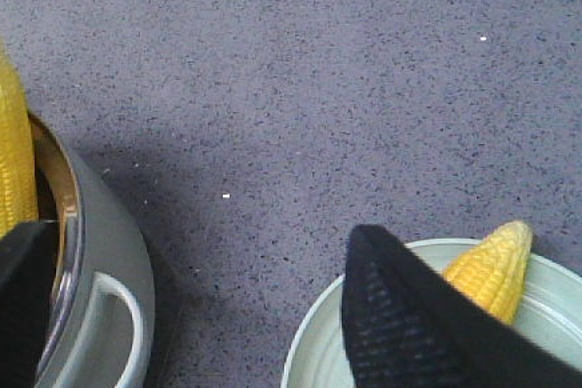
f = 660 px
the green plate at (567, 315) side relative to gripper (left/right): Right.
remaining TCP advance to the green plate at (567, 315): 0.190 meters.
